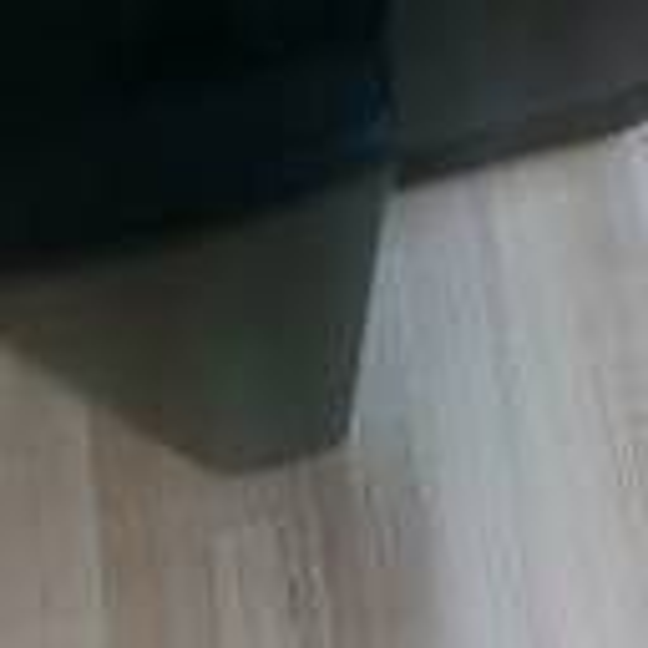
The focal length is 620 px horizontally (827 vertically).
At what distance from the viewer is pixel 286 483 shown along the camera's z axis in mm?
187

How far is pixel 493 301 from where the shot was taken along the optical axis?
7.69 inches

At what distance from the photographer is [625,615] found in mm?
180

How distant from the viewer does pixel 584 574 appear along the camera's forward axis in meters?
0.18

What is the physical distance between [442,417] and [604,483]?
4.9 cm

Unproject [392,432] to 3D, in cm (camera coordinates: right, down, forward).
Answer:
(2.0, 2.5, 18.9)

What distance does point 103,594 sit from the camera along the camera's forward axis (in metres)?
0.18

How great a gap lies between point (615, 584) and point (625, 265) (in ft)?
0.24

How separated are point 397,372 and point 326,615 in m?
0.06

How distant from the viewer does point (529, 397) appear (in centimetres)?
19.1

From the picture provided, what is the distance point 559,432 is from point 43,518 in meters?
0.15

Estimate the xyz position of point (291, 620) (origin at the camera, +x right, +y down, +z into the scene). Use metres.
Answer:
(-0.010, 0.064, 0.180)

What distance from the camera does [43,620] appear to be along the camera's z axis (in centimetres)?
18.3

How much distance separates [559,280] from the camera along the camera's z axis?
0.20m

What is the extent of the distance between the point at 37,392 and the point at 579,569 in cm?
16.6

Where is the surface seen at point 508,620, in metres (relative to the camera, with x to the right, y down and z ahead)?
(0.052, 0.064, 0.180)

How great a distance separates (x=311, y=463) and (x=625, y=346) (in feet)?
0.33

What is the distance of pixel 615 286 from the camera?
0.20m
